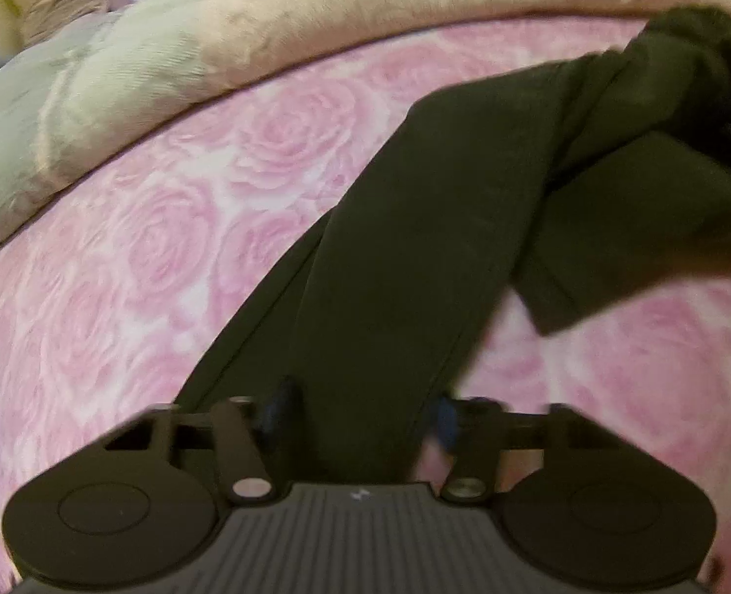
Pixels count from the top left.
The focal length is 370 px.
Operator: Nearer to camera: point (445, 570), or point (512, 16)?
(A) point (512, 16)
(B) point (445, 570)
Robot: (B)
Operator: How much distance separates the camera from the pink rose bedspread at (137, 256)?
(A) 630 mm
(B) 264 mm
(C) 408 mm
Robot: (B)
Operator: State how much farther from the camera point (339, 74) is than point (307, 241).
(A) 181 mm
(B) 59 mm
(C) 103 mm
(D) 316 mm
Robot: (C)
Operator: i need the depth for the duvet at (171, 55)
(A) 597 mm
(B) 859 mm
(C) 289 mm
(D) 415 mm
Robot: (C)
